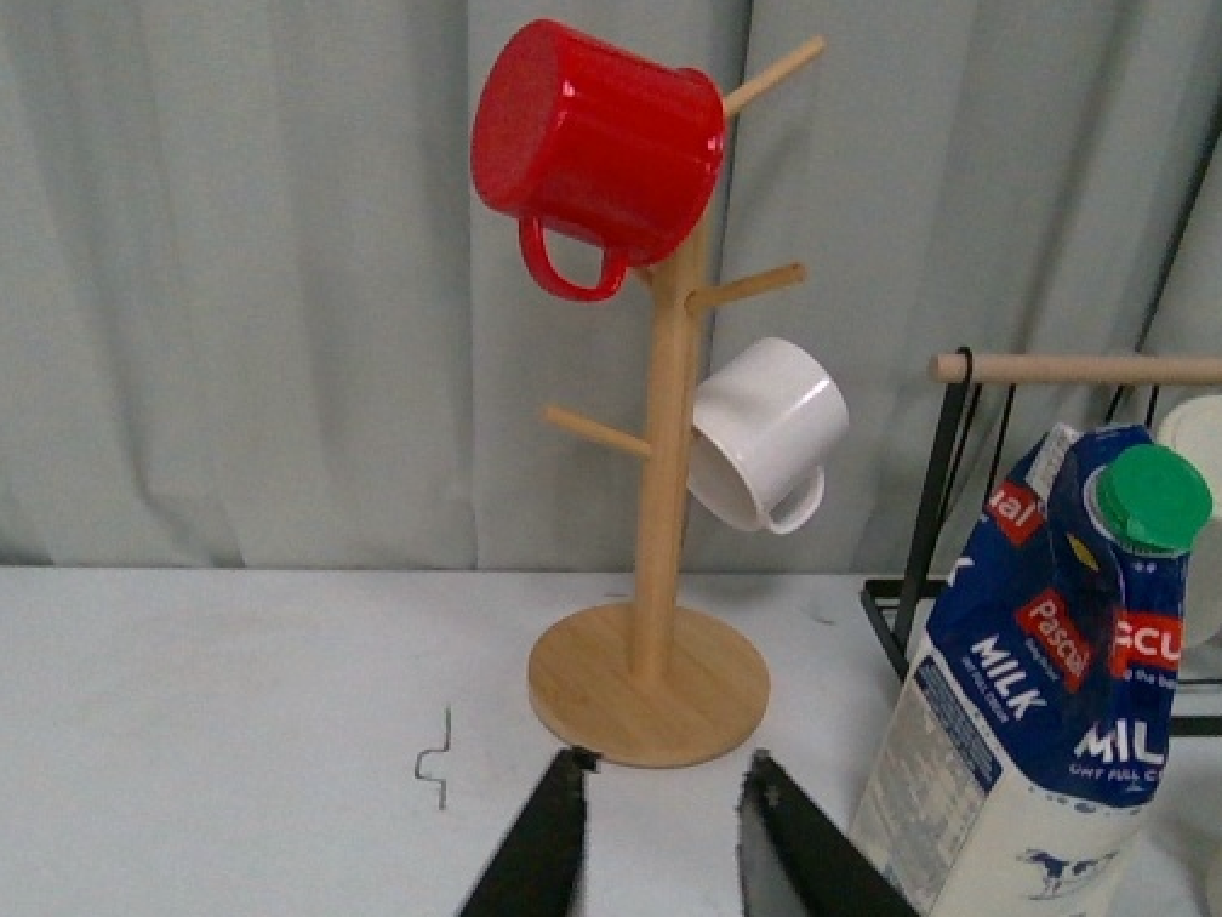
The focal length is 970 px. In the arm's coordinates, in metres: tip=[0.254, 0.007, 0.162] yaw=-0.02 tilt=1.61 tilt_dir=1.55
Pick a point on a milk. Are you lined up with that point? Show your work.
Milk: pixel (1041, 709)
Where the gripper would land if it went straight down: below the picture
Offset right in the picture ≈ 0.154 m
Offset up in the picture ≈ 0.177 m
Picture right, in the arm's axes = (cos(yaw), sin(yaw)) = (cos(-0.02), sin(-0.02)) = (1.000, -0.020)
Picture up, in the arm's axes = (-sin(yaw), cos(yaw)) = (0.020, 1.000)
Move = offset right × picture right + offset up × picture up = 0.154 × (1.000, -0.020) + 0.177 × (0.020, 1.000) = (0.158, 0.174) m
New position = tip + move = (0.254, 0.007) + (0.158, 0.174) = (0.412, 0.181) m
Length of the move = √(0.158² + 0.174²) = 0.235 m
Lined up (within 0.02 m)? 0.235 ≥ 0.02, so no
